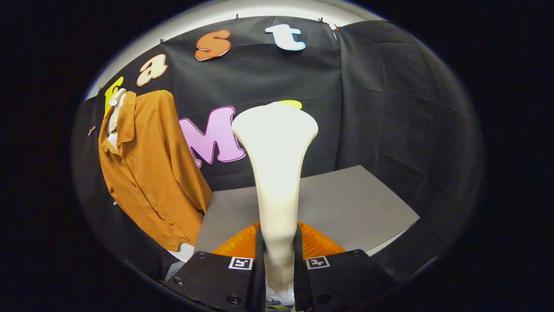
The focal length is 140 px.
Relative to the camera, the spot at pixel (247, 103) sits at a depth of 620 mm.
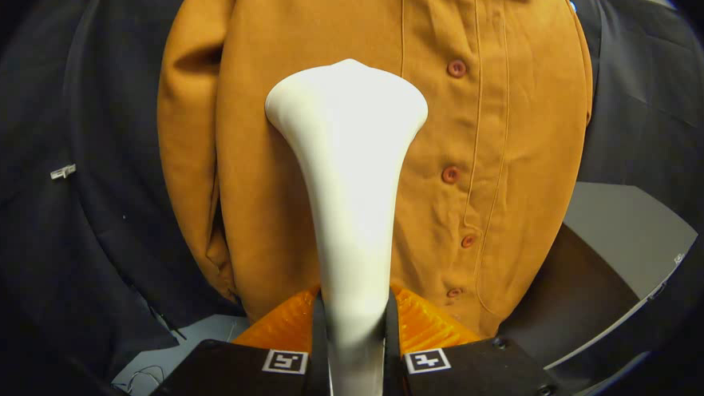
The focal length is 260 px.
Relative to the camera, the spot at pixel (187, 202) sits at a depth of 188 mm.
